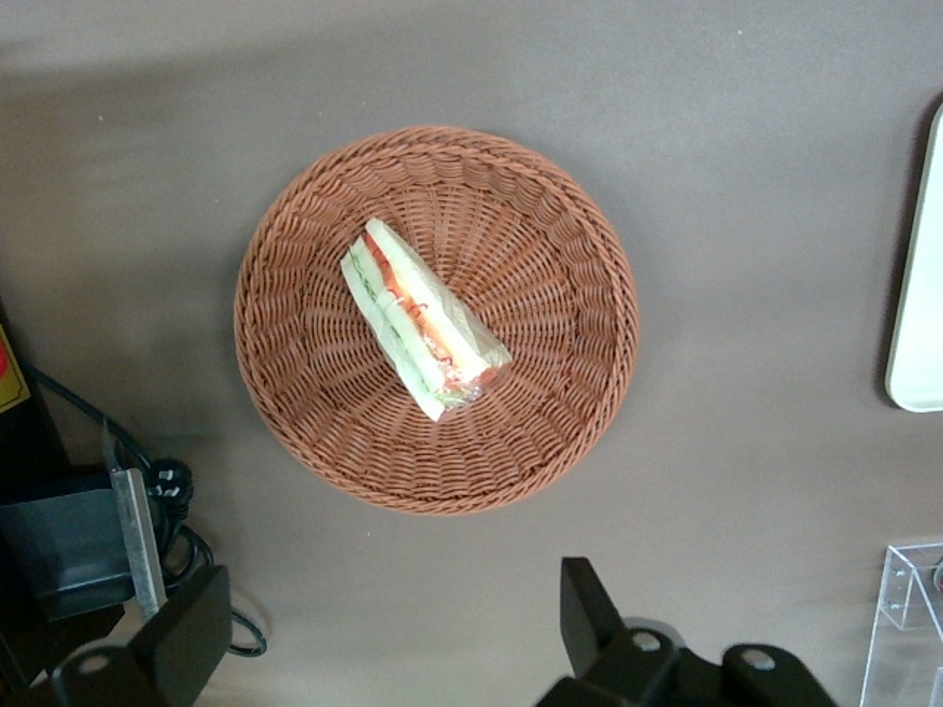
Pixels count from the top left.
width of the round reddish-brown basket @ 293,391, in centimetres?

Close to 28.9 cm.

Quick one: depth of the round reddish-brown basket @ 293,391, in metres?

About 0.450 m.

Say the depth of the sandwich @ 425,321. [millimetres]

367 mm from the camera.

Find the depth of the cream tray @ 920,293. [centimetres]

Depth: 46.1 cm.

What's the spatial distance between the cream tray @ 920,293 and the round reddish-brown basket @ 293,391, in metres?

Just about 0.510 m.

